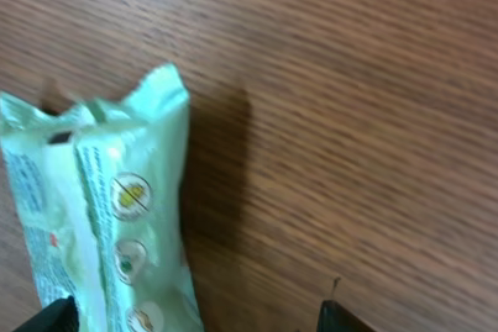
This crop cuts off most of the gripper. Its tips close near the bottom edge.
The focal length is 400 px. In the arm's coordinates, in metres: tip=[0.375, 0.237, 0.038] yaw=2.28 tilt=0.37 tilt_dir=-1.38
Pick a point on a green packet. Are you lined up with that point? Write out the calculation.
Green packet: pixel (94, 158)
Spot straight below the gripper: (242, 239)
Error right in the picture ~ -0.034 m
Error up in the picture ~ 0.034 m
Picture right, in the arm's axes = (cos(yaw), sin(yaw)) = (cos(2.28), sin(2.28)) = (-0.651, 0.759)
Picture up, in the arm's axes = (-sin(yaw), cos(yaw)) = (-0.759, -0.651)
Move = error right * picture right + error up * picture up = -0.034 * (-0.651, 0.759) + 0.034 * (-0.759, -0.651) = (-0.004, -0.048) m
New position = tip + move = (0.375, 0.237) + (-0.004, -0.048) = (0.371, 0.189) m
Length of the move = sqrt((-0.004)**2 + (-0.048)**2) = 0.048 m
Lined up (within 0.02 m)? 0.048 >= 0.02, so no
